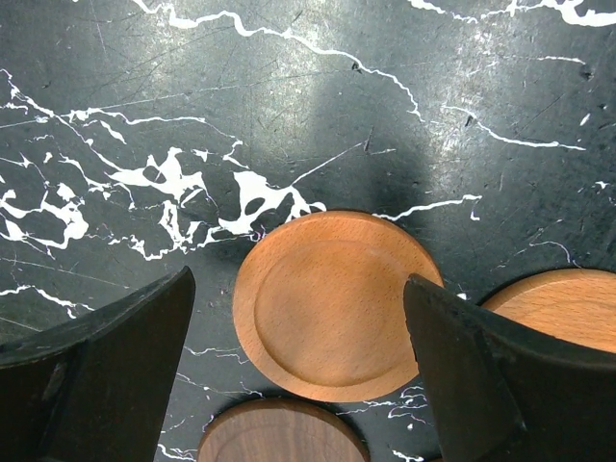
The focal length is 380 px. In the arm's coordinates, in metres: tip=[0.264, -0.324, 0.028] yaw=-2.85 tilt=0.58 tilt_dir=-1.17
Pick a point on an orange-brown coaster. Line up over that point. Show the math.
Orange-brown coaster: pixel (320, 320)
Going straight down, the gripper lands at: (297, 275)
Offset right in the picture ≈ 0.009 m
Offset up in the picture ≈ -0.021 m
Picture right, in the arm's axes = (cos(yaw), sin(yaw)) = (cos(-2.85), sin(-2.85)) = (-0.958, -0.287)
Picture up, in the arm's axes = (-sin(yaw), cos(yaw)) = (0.287, -0.958)
Move = offset right · picture right + offset up · picture up = 0.009 · (-0.958, -0.287) + (-0.021) · (0.287, -0.958) = (-0.015, 0.018) m
New position = tip + move = (0.264, -0.324) + (-0.015, 0.018) = (0.249, -0.306) m
Distance to move = √((-0.015)² + 0.018²) = 0.023 m
Lined up before the move (within 0.02 m)? 0.023 ≥ 0.02, so no
